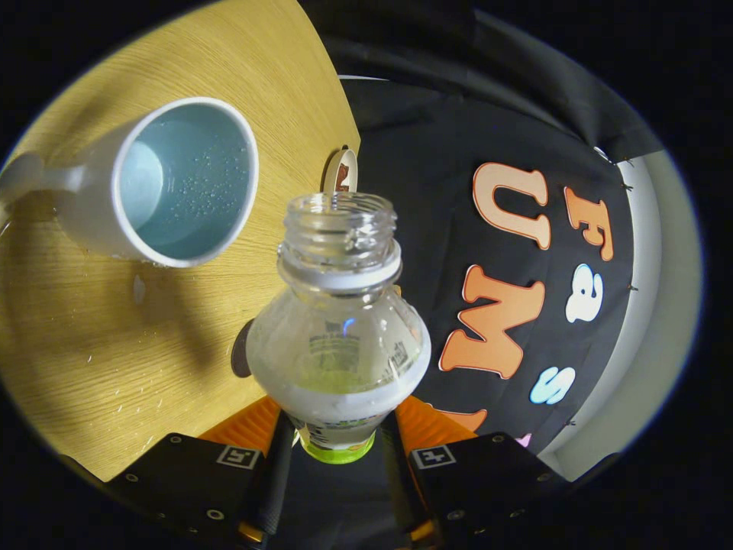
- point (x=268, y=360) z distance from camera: 8 cm
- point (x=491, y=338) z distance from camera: 67 cm
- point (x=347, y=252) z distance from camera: 7 cm
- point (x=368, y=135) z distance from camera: 74 cm
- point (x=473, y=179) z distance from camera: 70 cm
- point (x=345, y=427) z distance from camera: 8 cm
